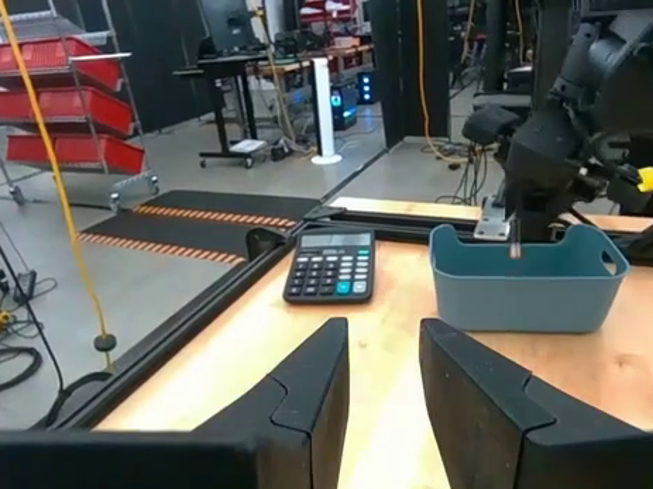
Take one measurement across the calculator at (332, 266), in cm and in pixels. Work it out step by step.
True size ≈ 11.6 cm
Edges: (292, 266), (374, 266)
Size in the image = 374 − 292 = 82 px
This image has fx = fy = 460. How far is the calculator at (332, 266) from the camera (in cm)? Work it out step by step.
Depth = focal length × true size ÷ size in the image = 460 × 11.6 ÷ 82 = 65.1 cm
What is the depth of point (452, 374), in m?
0.088
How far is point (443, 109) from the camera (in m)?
4.697
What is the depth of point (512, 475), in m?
0.065
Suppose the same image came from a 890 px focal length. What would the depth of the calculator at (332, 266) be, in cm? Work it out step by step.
Depth = focal length × true size ÷ size in the image = 890 × 11.6 ÷ 82 = 125.9 cm
